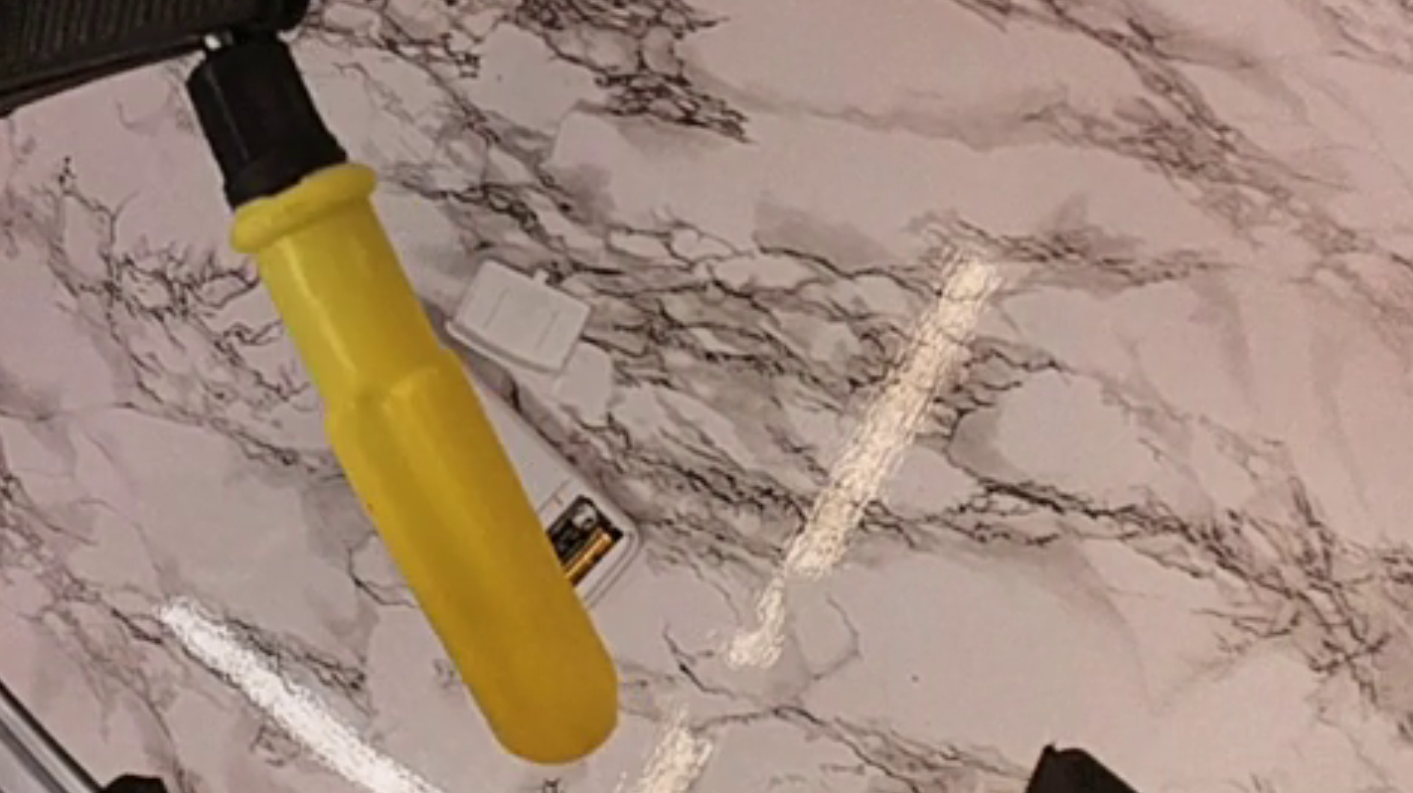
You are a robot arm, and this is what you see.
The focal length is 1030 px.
What distance is the yellow-handled screwdriver at pixel (421, 457) from the camera at?
Roughly 4.6 inches
Determine the physical width of the yellow-handled screwdriver at pixel (421, 457).
Roughly 0.7 inches
